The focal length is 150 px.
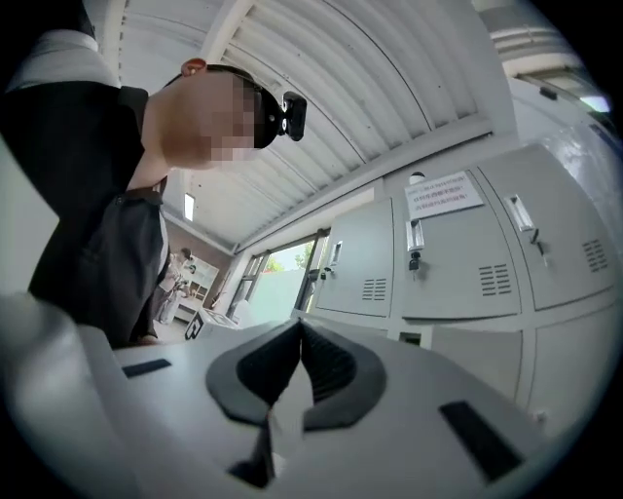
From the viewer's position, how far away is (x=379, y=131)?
107.3 centimetres

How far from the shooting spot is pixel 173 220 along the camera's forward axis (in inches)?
130.49

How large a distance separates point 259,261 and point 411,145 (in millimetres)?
3489

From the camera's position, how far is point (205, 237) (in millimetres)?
3830

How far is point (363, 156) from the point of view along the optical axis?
1.333 m

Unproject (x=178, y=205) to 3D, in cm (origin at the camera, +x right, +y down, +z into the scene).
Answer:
(-331.8, -111.4, 302.0)

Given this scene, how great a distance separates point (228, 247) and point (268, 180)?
3123mm

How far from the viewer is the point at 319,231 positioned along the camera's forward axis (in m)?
2.074

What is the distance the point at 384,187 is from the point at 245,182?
193.4cm

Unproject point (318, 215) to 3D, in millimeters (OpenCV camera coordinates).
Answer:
(153, -419, 1877)

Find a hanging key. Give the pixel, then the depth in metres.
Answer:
[413,261], 0.305 metres

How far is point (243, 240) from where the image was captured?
399.5cm

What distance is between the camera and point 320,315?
47.2 centimetres

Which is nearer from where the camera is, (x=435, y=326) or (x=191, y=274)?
(x=435, y=326)

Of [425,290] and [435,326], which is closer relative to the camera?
[435,326]

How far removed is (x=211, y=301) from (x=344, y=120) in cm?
498.5

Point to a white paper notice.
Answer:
[443,193]

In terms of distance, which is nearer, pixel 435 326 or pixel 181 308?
pixel 435 326

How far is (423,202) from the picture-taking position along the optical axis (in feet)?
1.203
